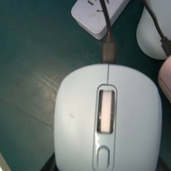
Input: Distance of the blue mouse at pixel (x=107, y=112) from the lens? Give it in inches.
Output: Approximately 2.6 in.
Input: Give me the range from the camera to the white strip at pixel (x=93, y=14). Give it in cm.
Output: Approximately 15.0 cm.
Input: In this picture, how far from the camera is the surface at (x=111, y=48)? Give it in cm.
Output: Approximately 8.3 cm.
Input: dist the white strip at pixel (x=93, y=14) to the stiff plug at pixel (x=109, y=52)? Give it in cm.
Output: Approximately 8.9 cm.
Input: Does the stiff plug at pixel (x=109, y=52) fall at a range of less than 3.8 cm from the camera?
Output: No.
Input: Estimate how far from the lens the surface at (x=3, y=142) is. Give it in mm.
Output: Approximately 196 mm.
